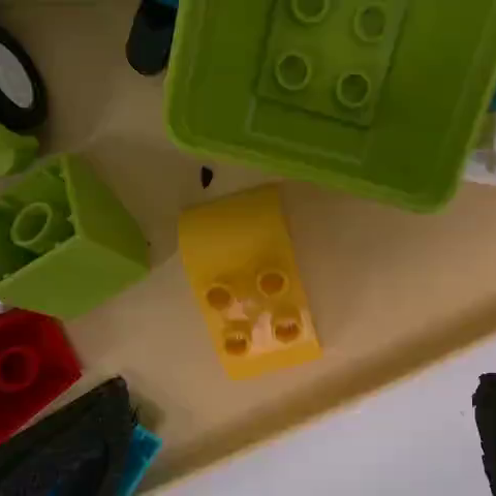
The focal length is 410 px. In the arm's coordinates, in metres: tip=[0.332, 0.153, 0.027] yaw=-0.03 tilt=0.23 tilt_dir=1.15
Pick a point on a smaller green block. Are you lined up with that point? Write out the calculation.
Smaller green block: pixel (83, 233)
Spot straight below the gripper: (295, 335)
Offset right in the image: about -0.054 m
Offset up in the image: about 0.036 m
Image right, in the arm's axes = (cos(yaw), sin(yaw)) = (cos(-0.03), sin(-0.03)) = (1.000, -0.030)
Image up, in the arm's axes = (-sin(yaw), cos(yaw)) = (0.030, 1.000)
Move = offset right * image right + offset up * image up = -0.054 * (1.000, -0.030) + 0.036 * (0.030, 1.000) = (-0.053, 0.038) m
New position = tip + move = (0.332, 0.153) + (-0.053, 0.038) = (0.279, 0.191) m
Distance to move = sqrt((-0.053)^2 + 0.038^2) = 0.065 m
Lined up (within 0.02 m)? 0.065 >= 0.02, so no
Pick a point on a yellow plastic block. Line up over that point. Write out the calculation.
Yellow plastic block: pixel (252, 284)
Spot straight below the gripper: (295, 335)
Offset right in the image: about -0.013 m
Offset up in the image: about 0.018 m
Image right, in the arm's axes = (cos(yaw), sin(yaw)) = (cos(-0.03), sin(-0.03)) = (1.000, -0.030)
Image up, in the arm's axes = (-sin(yaw), cos(yaw)) = (0.030, 1.000)
Move = offset right * image right + offset up * image up = -0.013 * (1.000, -0.030) + 0.018 * (0.030, 1.000) = (-0.012, 0.018) m
New position = tip + move = (0.332, 0.153) + (-0.012, 0.018) = (0.320, 0.171) m
Distance to move = sqrt((-0.012)^2 + 0.018^2) = 0.022 m
Already lined up (within 0.02 m)? 0.022 >= 0.02, so no
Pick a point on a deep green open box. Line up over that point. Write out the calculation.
Deep green open box: pixel (346, 93)
Spot straight below the gripper: (295, 335)
Offset right in the image: about 0.014 m
Offset up in the image: about 0.071 m
Image right, in the arm's axes = (cos(yaw), sin(yaw)) = (cos(-0.03), sin(-0.03)) = (1.000, -0.030)
Image up, in the arm's axes = (-sin(yaw), cos(yaw)) = (0.030, 1.000)
Move = offset right * image right + offset up * image up = 0.014 * (1.000, -0.030) + 0.071 * (0.030, 1.000) = (0.016, 0.071) m
New position = tip + move = (0.332, 0.153) + (0.016, 0.071) = (0.348, 0.224) m
Distance to move = sqrt(0.016^2 + 0.071^2) = 0.073 m
Already lined up (within 0.02 m)? 0.073 >= 0.02, so no
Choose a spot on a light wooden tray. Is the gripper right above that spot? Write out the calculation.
Light wooden tray: pixel (409, 280)
Spot straight below the gripper: (295, 335)
Offset right in the image: about 0.043 m
Offset up in the image: about 0.010 m
Image right, in the arm's axes = (cos(yaw), sin(yaw)) = (cos(-0.03), sin(-0.03)) = (1.000, -0.030)
Image up, in the arm's axes = (-sin(yaw), cos(yaw)) = (0.030, 1.000)
Move = offset right * image right + offset up * image up = 0.043 * (1.000, -0.030) + 0.010 * (0.030, 1.000) = (0.043, 0.009) m
New position = tip + move = (0.332, 0.153) + (0.043, 0.009) = (0.375, 0.162) m
Distance to move = sqrt(0.043^2 + 0.009^2) = 0.044 m
Lined up (within 0.02 m)? 0.044 >= 0.02, so no
